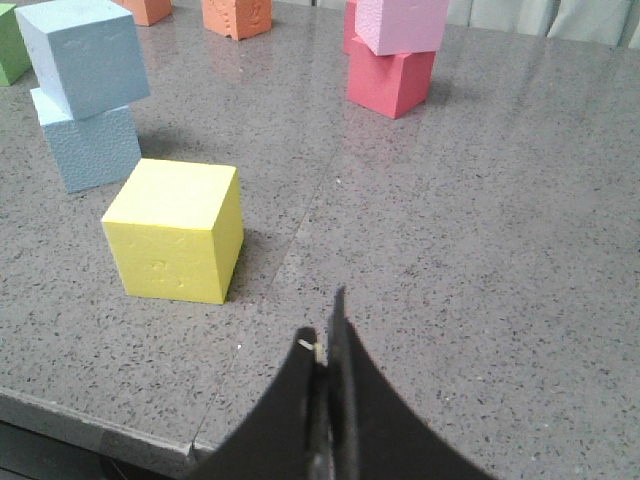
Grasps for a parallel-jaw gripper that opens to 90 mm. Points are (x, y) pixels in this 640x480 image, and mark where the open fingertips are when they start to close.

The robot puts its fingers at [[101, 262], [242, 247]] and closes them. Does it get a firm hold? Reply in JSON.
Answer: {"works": true}

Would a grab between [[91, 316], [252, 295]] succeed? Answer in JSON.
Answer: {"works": false, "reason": "misses"}

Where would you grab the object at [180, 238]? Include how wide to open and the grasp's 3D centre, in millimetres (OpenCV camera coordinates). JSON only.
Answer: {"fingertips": [[104, 247], [253, 215]], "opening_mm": 90, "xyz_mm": [-83, 1, 304]}

